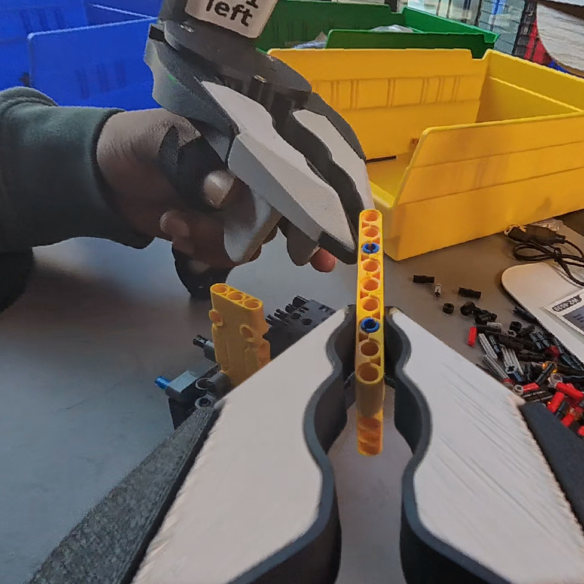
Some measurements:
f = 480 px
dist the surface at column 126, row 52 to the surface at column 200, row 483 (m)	0.502
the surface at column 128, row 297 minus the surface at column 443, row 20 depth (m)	-0.433
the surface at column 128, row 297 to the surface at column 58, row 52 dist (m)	0.228
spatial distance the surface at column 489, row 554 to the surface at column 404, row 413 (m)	0.043
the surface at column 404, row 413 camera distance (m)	0.100
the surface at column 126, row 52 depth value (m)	0.503
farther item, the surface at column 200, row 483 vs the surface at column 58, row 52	surface at column 58, row 52
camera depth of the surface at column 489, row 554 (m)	0.059
